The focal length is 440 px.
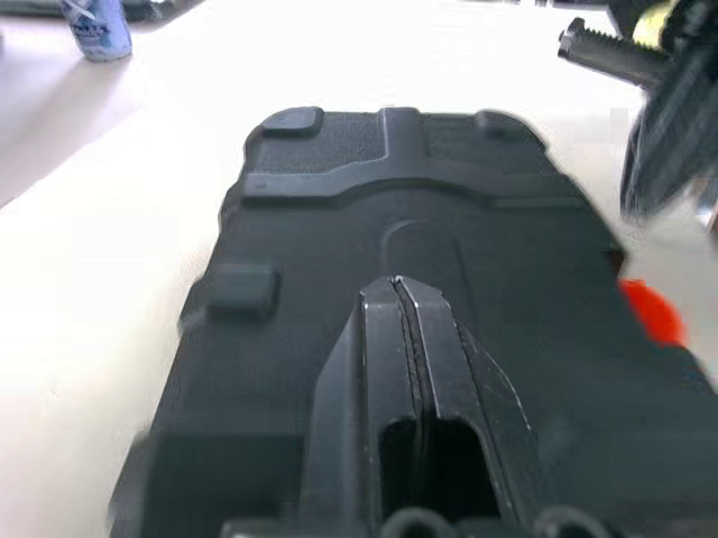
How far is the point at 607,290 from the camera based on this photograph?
4.84 inches

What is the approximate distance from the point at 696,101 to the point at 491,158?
6.5cm

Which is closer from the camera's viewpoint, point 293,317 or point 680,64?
point 293,317

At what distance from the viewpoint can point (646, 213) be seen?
14.5 centimetres

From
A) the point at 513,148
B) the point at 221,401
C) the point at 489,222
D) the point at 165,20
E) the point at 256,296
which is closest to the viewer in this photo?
the point at 221,401

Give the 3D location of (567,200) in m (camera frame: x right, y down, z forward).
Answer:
(0.070, -0.024, 0.148)

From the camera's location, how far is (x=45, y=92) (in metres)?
0.330

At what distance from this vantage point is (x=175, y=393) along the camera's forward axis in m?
0.098

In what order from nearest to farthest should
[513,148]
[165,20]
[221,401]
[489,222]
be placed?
[221,401] < [489,222] < [513,148] < [165,20]

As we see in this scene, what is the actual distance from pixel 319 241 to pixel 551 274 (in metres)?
0.068

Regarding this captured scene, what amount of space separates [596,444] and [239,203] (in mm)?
118

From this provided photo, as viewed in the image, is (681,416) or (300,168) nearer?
(681,416)

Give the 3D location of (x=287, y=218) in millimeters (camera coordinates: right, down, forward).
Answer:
(-23, -17, 141)

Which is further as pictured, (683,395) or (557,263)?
(557,263)

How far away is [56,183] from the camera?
0.807 ft

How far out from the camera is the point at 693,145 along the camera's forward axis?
0.138 m

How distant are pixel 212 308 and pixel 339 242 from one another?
1.62 inches

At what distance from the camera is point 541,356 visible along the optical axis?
0.101 m

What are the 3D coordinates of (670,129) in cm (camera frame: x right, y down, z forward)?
(10.2, -4.6, 14.2)

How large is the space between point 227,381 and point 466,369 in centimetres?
5.7

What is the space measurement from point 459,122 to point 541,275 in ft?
0.293

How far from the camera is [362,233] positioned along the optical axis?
13.5 centimetres

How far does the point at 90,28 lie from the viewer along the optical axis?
1.208ft
